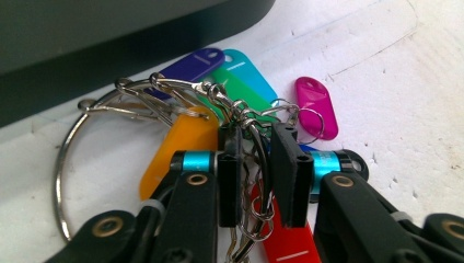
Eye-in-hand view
nearer item, the red tag at pixel [285, 241] vs the magenta tag at pixel [314, 103] - The red tag
the magenta tag at pixel [314, 103] major axis length - 4.0 cm
distance between the red tag at pixel [285, 241] and the magenta tag at pixel [314, 103] - 7.9 cm
